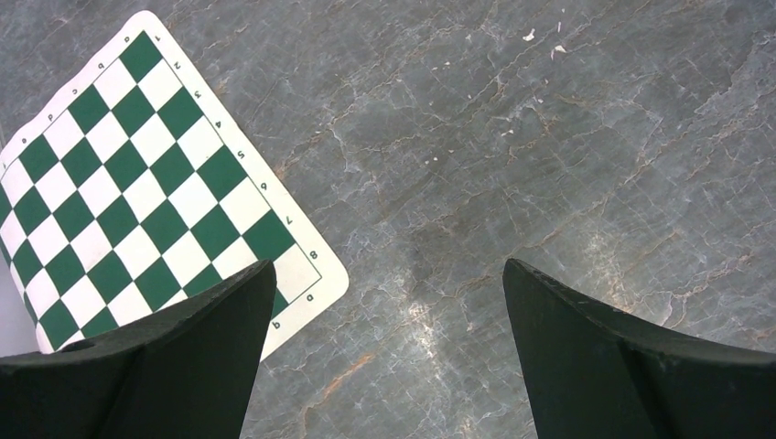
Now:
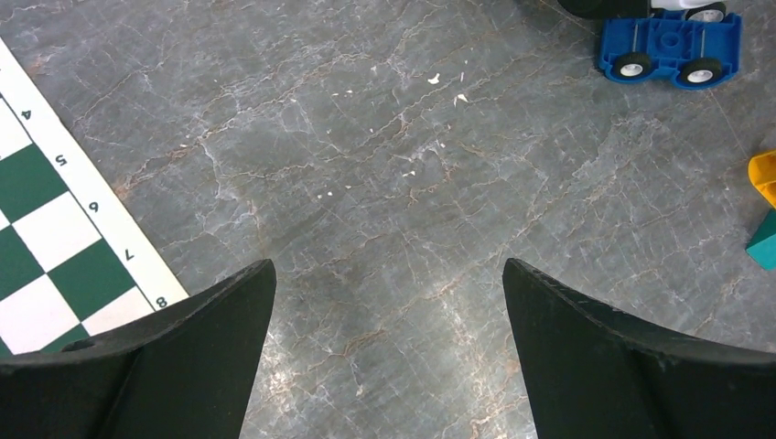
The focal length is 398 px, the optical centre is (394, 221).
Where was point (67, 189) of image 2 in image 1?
[246, 175]
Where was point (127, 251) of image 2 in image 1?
[288, 217]
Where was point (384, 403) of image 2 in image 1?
[492, 339]
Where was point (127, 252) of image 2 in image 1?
[288, 218]
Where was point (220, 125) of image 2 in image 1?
[343, 111]
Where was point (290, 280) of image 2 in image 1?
[406, 235]
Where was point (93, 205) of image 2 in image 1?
[263, 185]
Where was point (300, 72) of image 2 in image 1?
[403, 54]
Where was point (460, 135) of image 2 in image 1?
[559, 88]
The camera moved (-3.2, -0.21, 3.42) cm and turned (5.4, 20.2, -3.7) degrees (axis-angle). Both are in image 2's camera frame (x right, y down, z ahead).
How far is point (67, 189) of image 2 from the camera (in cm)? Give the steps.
Same point in image 1: (246, 175)
Lens distortion: small
Without the rotation = (246, 175) rotated by (-5.4, -20.2, 3.7) degrees = (59, 190)
Parallax in x = 59 - 67 = -8 px, too small to triangulate
Depth: about 24.7 cm
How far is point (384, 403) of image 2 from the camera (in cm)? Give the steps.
Same point in image 1: (492, 339)
Lens distortion: small
Without the rotation = (492, 339) rotated by (-5.4, -20.2, 3.7) degrees = (341, 380)
Parallax in x = 341 - 384 = -43 px
Pixels from centre = 341 - 394 = -53 px
Depth = (focal length * move right - pixels from centre * move ahead) / parallax = (398 * (-3.2) - (-53) * 3.42) / (-43) = (-1273.6 - (-181.26)) / (-43) = -1092.34 / (-43) = 25.4 cm
